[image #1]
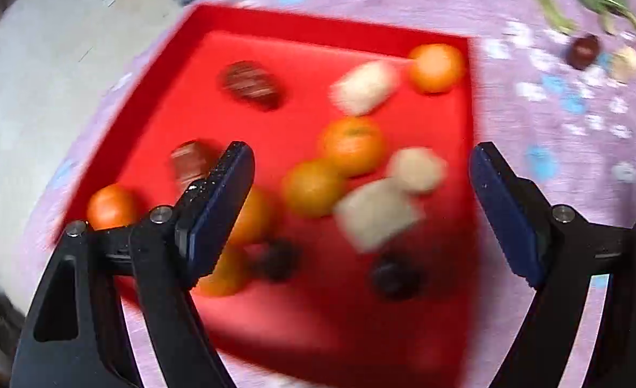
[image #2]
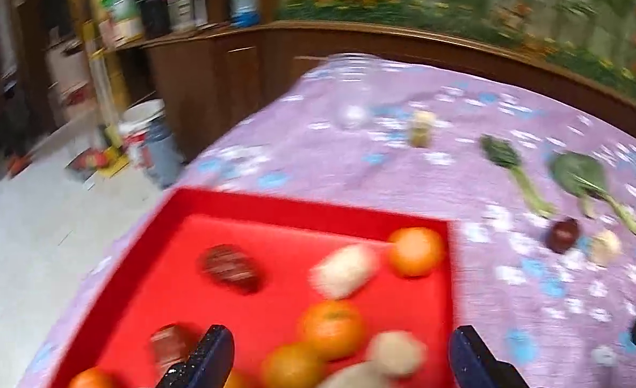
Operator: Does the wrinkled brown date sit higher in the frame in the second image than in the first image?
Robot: No
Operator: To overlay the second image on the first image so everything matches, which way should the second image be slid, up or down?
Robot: Up
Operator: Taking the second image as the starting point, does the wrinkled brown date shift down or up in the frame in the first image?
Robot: Up
